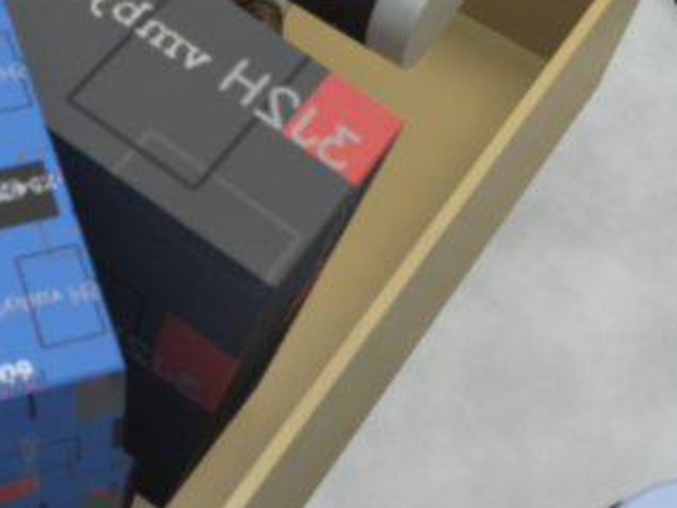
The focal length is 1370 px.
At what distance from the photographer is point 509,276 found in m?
0.550

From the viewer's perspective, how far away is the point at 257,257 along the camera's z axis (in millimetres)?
320

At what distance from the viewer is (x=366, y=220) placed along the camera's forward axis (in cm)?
55.1

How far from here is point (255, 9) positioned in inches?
21.82

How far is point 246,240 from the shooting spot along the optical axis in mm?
322

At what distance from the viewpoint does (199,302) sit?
1.122ft

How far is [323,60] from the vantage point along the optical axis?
59.1cm
